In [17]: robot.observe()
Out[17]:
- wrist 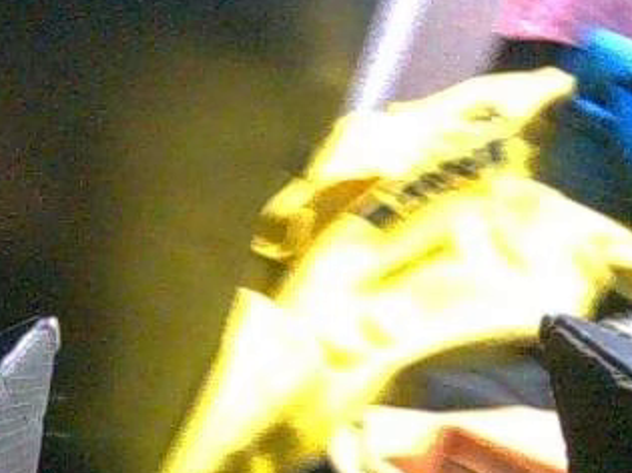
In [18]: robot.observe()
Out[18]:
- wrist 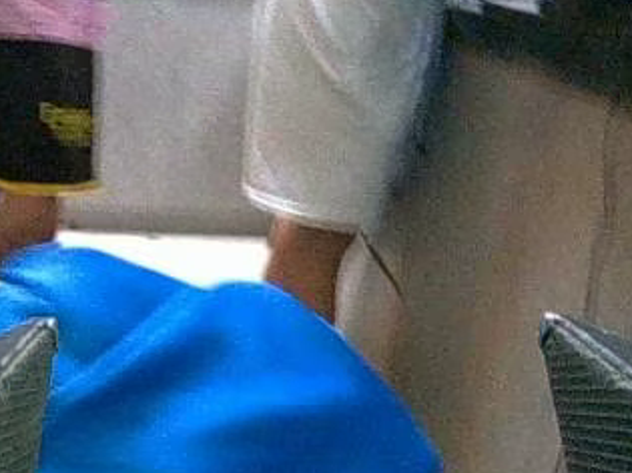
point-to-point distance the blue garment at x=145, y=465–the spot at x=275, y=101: 92 centimetres.
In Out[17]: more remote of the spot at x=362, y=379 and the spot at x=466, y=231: The spot at x=466, y=231.
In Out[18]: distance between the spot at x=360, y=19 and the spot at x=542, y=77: 24 centimetres.
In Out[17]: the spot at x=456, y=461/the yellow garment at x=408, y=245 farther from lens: The yellow garment at x=408, y=245.
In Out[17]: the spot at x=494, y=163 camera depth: 35 centimetres.
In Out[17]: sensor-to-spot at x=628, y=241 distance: 33 centimetres.
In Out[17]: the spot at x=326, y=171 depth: 35 centimetres.
